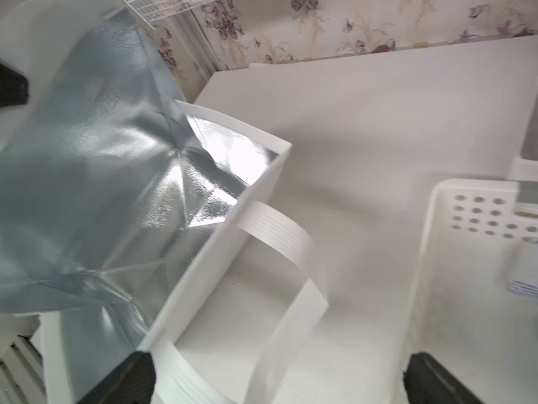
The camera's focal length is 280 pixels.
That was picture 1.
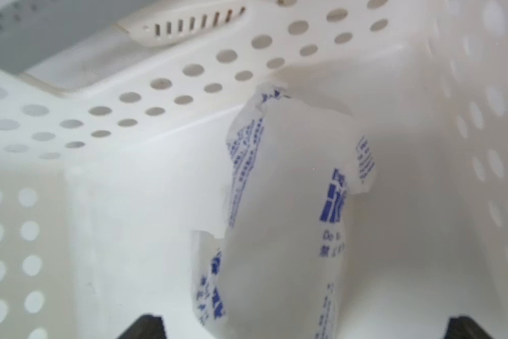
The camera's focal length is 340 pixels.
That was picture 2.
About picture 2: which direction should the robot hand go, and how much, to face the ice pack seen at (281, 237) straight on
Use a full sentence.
Along its own axes, the gripper should go toward the ice pack seen at (281, 237) by 6 millimetres left and 13 millimetres up.
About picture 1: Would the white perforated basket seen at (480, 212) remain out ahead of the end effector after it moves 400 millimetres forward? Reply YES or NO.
NO
